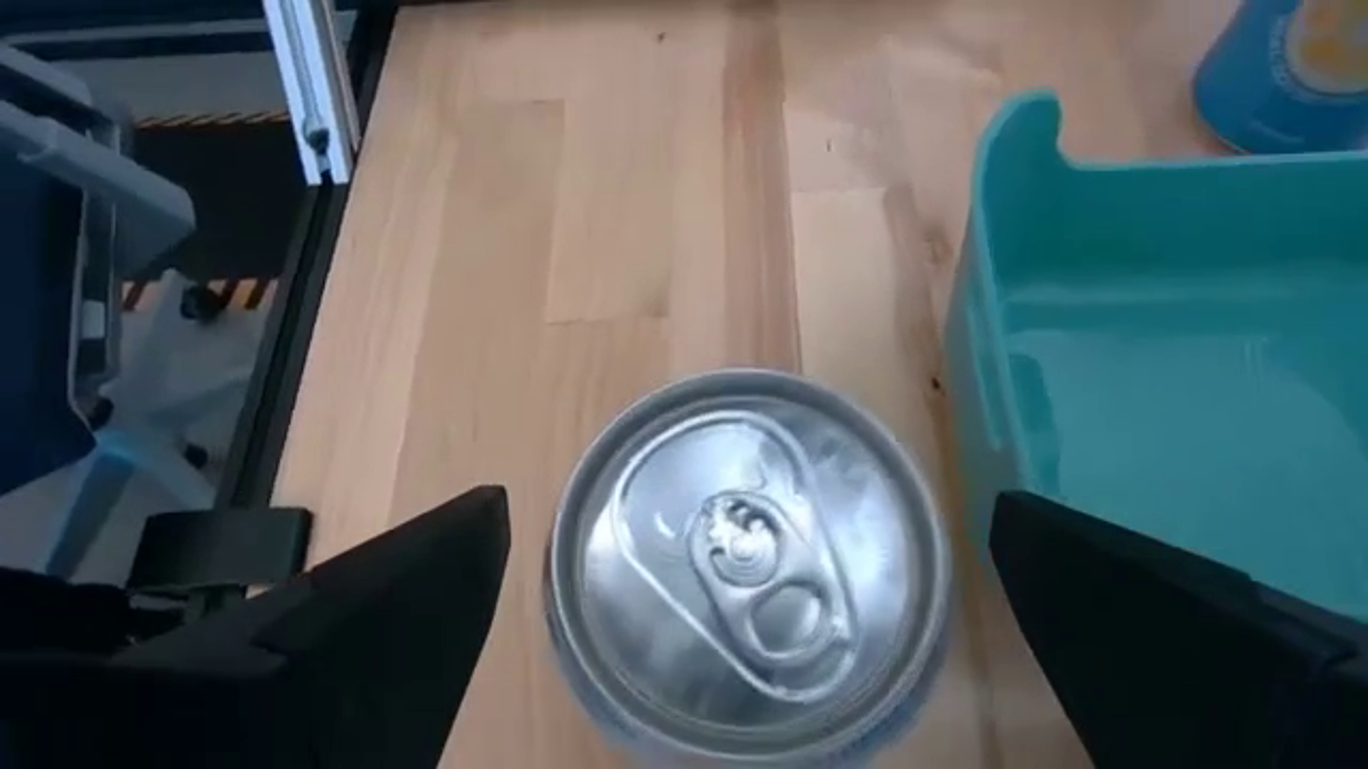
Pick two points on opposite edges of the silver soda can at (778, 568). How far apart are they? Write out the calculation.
True size ≈ 5.6 cm
Endpoints: (546, 568), (950, 568)
Apparent size = 950 - 546 = 404 px
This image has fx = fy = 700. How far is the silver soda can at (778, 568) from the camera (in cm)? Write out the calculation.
Depth = focal length × true size / apparent size = 700 × 5.6 / 404 = 9.7 cm
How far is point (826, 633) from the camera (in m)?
0.092
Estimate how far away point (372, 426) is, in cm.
24.5
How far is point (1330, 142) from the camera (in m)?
0.235
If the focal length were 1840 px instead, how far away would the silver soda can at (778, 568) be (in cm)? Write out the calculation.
Depth = focal length × true size / apparent size = 1840 × 5.6 / 404 = 25.5 cm
